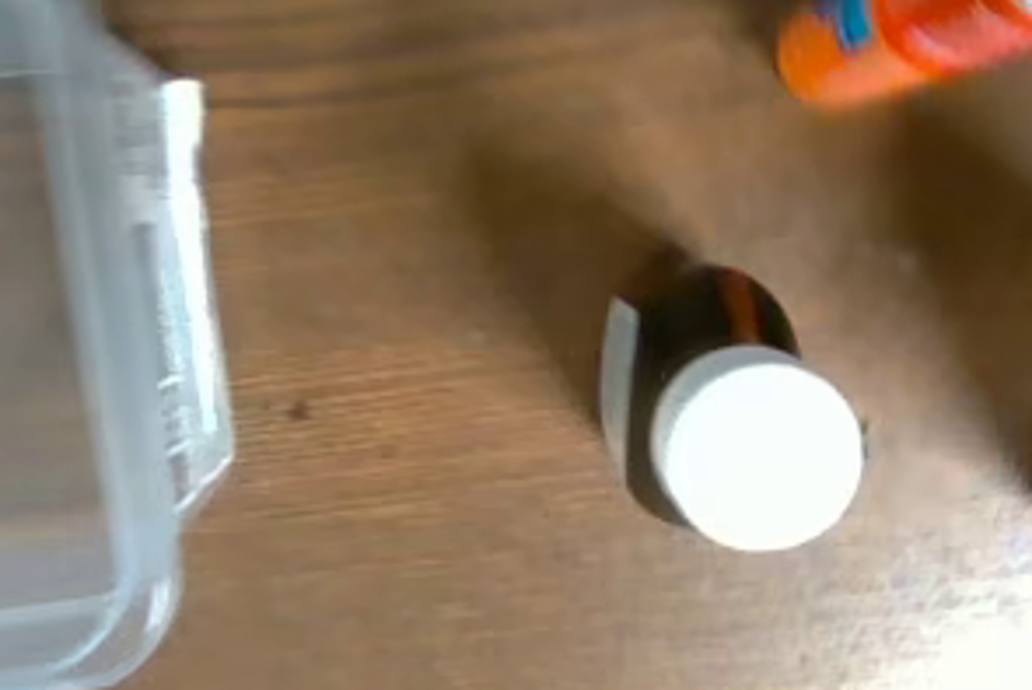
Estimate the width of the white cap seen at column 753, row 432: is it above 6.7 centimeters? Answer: No.
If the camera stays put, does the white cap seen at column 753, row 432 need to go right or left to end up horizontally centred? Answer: left
